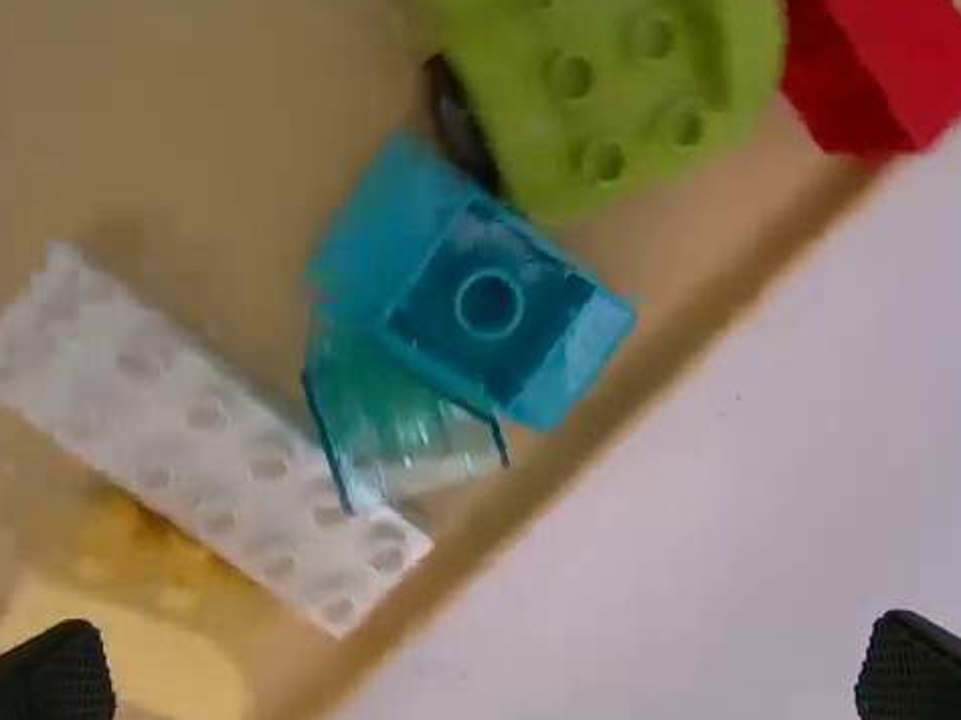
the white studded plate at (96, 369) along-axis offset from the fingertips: 7 cm
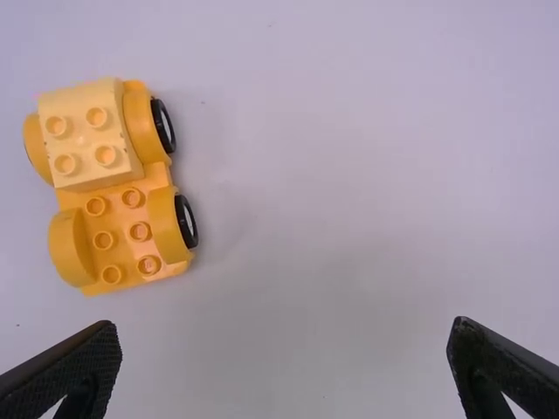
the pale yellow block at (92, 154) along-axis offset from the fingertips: 6 cm
